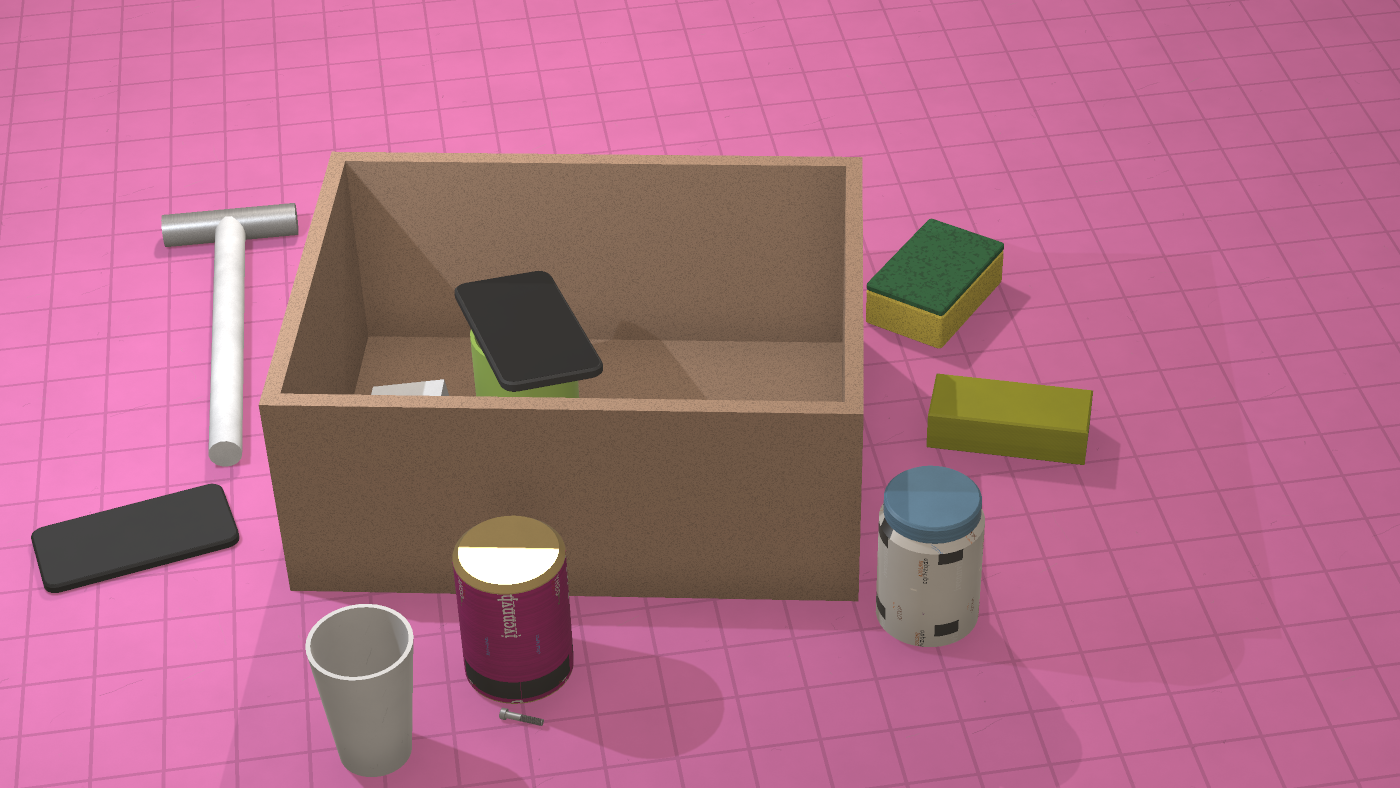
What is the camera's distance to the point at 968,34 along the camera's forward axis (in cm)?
232.4

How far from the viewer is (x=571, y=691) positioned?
5.523ft

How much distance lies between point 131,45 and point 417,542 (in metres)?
0.818

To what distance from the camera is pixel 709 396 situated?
1918 millimetres

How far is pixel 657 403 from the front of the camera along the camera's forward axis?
1.650 m

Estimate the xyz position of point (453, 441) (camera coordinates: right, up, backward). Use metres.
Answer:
(-0.164, -0.032, -1.669)

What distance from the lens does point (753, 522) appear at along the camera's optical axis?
1703 mm

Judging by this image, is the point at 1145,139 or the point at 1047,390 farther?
the point at 1145,139

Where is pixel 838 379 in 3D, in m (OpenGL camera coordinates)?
(0.107, 0.011, -1.930)

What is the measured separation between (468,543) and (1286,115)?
94.5cm

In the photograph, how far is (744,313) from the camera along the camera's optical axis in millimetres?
1952

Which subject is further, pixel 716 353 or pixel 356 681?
pixel 716 353

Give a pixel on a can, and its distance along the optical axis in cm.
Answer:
(514, 609), 161.5 cm

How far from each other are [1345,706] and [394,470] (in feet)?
2.144

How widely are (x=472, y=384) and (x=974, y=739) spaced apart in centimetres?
51.7

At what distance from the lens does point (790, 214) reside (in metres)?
1.890

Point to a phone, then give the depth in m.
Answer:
(527, 331), 1.815 m

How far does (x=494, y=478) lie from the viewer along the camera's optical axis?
168.8 cm

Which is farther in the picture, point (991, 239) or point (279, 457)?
point (991, 239)
